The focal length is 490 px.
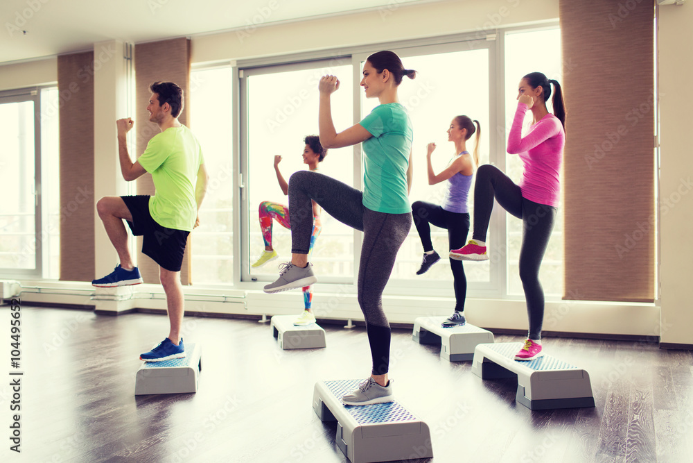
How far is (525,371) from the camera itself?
88.5 inches

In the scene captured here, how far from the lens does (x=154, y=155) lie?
7.95 ft

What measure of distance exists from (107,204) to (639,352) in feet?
11.1

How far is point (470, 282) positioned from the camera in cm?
421

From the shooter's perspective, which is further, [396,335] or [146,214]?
[396,335]

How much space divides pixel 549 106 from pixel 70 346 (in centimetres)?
432

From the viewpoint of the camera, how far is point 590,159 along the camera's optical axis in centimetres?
374

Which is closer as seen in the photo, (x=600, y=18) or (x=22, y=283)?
(x=600, y=18)

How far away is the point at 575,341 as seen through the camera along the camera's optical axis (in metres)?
3.64

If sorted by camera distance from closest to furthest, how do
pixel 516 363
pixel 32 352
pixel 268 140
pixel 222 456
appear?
pixel 222 456, pixel 516 363, pixel 32 352, pixel 268 140

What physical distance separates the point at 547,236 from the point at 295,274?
1.30 metres

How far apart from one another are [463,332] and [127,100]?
415 cm

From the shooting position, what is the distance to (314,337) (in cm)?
346

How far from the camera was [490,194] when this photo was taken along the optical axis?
2.47 m

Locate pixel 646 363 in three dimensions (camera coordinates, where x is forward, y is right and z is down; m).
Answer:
(2.97, 1.82, 0.80)

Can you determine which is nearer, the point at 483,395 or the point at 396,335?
the point at 483,395

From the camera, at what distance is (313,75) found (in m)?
4.78

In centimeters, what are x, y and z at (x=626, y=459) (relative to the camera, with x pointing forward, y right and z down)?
(167, 95, 78)

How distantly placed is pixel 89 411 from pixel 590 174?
3606 millimetres

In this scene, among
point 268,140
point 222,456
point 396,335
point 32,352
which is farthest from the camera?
point 268,140

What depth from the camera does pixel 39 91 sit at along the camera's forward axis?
5777mm

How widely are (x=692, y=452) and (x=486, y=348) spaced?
1082mm

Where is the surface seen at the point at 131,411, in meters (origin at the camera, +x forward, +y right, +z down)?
(2.16, -0.95, 0.80)
